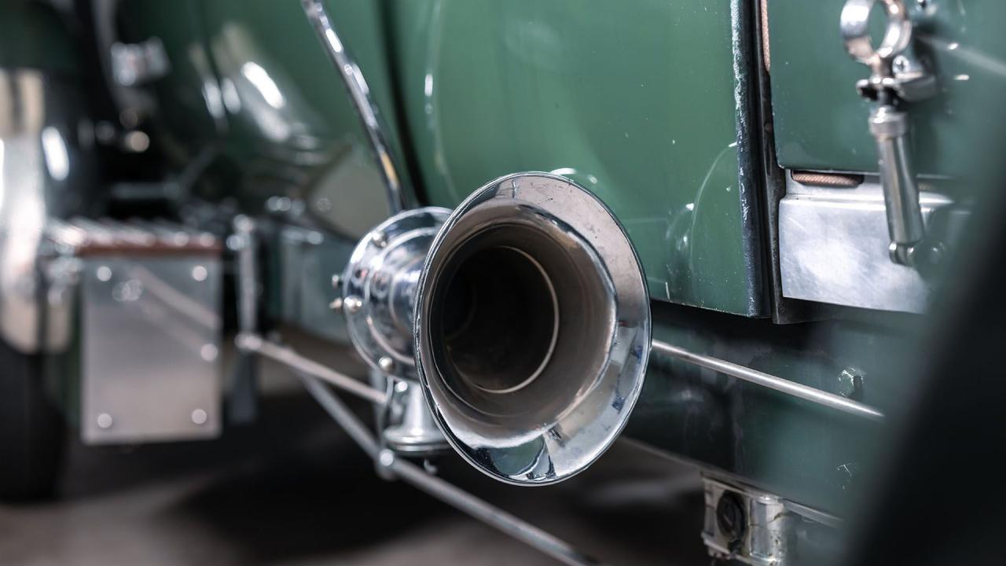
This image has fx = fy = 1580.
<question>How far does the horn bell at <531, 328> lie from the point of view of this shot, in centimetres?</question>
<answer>Approximately 95.9 centimetres.</answer>
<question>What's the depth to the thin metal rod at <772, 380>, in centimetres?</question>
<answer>Depth: 81.4 centimetres.</answer>
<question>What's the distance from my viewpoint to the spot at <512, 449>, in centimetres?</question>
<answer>The spot at <512, 449> sits about 87.0 centimetres away.</answer>
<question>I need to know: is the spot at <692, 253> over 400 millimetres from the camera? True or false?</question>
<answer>True</answer>
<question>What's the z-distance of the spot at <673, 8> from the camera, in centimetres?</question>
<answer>It's roughly 83.0 centimetres from the lens.</answer>
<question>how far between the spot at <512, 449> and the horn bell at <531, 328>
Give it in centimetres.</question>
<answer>I'd say 11.1 centimetres.</answer>
